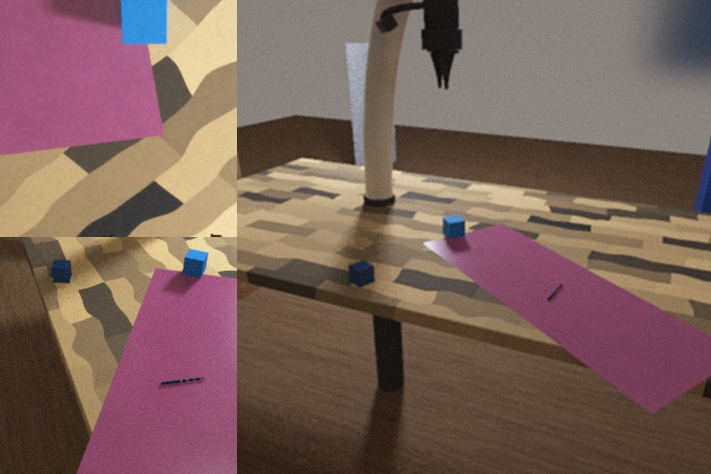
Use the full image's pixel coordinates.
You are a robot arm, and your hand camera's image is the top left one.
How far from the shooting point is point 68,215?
59.2 centimetres

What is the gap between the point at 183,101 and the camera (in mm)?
495

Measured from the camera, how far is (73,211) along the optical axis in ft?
1.926

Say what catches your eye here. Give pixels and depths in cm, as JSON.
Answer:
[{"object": "block", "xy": [144, 15], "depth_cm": 41.2}]

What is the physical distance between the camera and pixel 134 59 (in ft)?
1.566

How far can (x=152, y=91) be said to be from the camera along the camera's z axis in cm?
49.3
